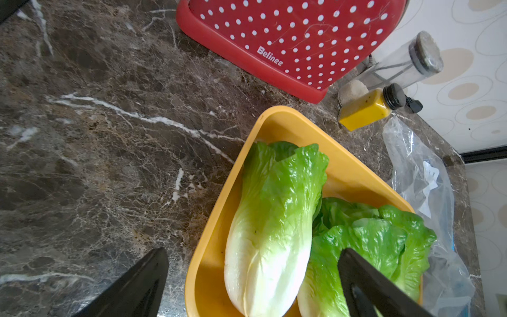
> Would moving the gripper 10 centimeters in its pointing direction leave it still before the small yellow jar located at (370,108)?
Yes.
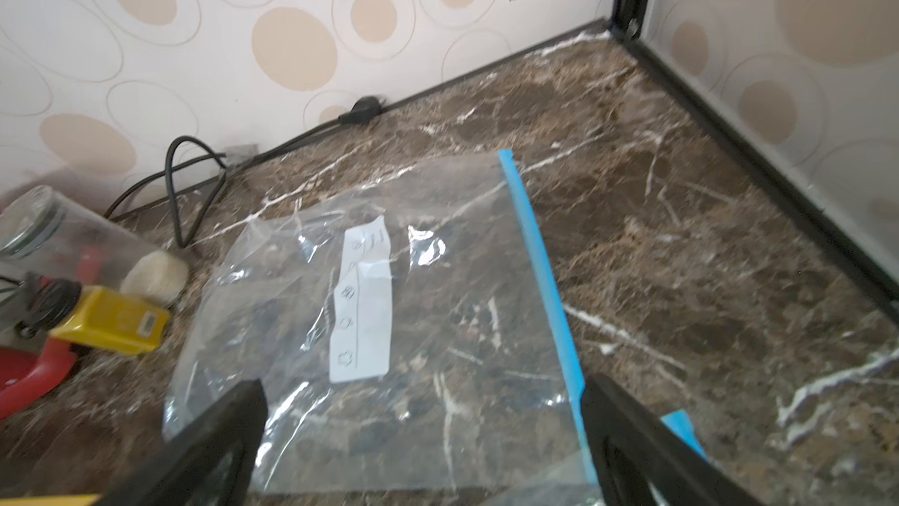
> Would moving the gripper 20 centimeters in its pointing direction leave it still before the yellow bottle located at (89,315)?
No.
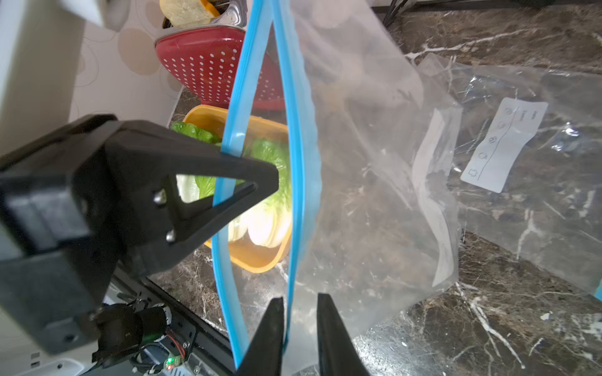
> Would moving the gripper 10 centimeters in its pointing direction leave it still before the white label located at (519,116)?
Yes.
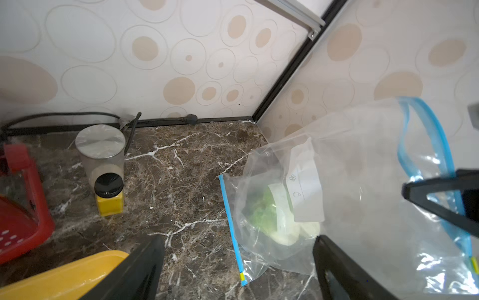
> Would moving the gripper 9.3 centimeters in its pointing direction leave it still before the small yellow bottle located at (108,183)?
Yes.
